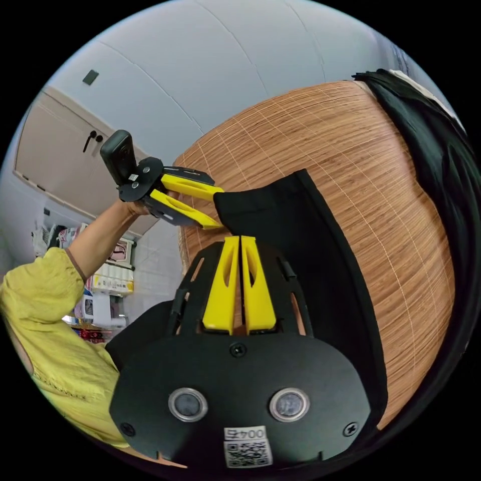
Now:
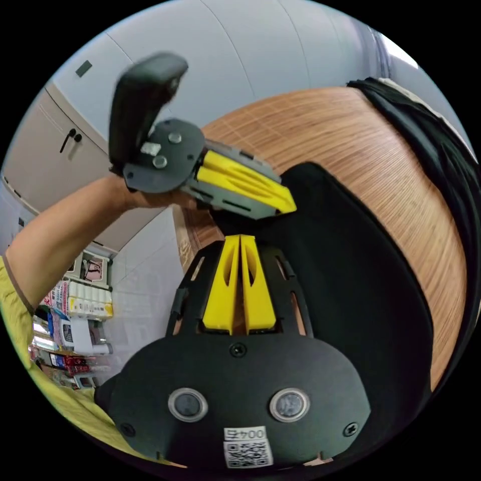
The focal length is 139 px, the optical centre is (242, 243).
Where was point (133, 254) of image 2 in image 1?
[155, 239]
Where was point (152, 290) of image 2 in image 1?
[170, 271]
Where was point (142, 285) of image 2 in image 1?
[161, 266]
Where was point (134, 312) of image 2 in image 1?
[153, 289]
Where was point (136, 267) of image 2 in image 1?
[157, 250]
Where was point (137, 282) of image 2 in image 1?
[157, 263]
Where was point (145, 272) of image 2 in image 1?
[165, 254]
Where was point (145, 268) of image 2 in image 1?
[165, 251]
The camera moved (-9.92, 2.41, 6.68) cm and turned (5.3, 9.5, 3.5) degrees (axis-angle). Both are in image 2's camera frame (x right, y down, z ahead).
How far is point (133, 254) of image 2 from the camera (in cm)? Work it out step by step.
Match in image 1: (155, 239)
Lens distortion: too large to triangulate
Depth ≈ 112.2 cm
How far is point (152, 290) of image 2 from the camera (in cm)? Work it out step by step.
Match in image 1: (170, 271)
Lens distortion: too large to triangulate
Depth ≈ 95.4 cm
